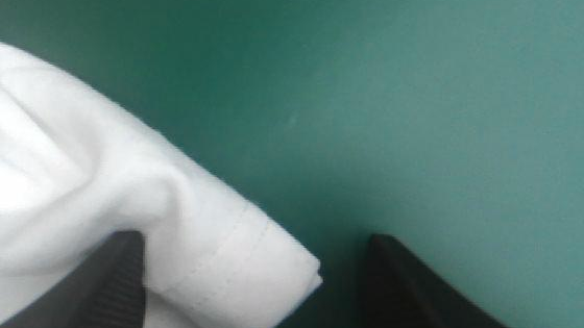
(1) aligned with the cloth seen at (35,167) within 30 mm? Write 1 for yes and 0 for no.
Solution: 0
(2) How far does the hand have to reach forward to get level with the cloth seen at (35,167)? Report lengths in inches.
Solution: 0.4 in.
